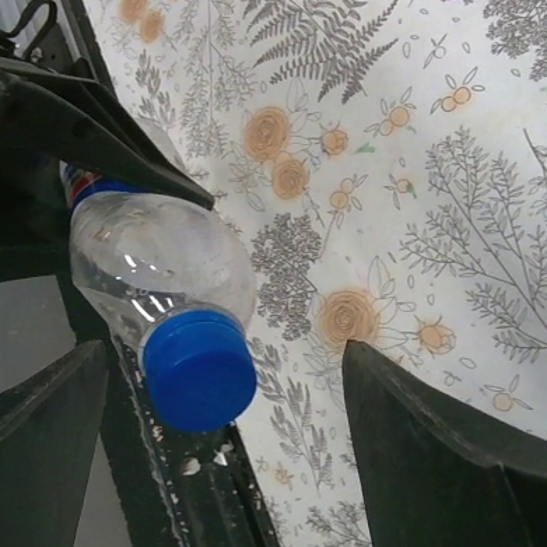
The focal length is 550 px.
Reading the picture as a north-up map, is the bottle seen at (162, 269) further north than the blue cap seen at (196, 358)?
Answer:
yes
If the items were numbered upward starting from the bottom of the picture, which of the bottle seen at (162, 269) or the blue cap seen at (196, 358) gets the smaller number?
Answer:
the blue cap
If the camera pans right, will the bottle seen at (162, 269) drift toward the middle of the frame?
Answer:
no
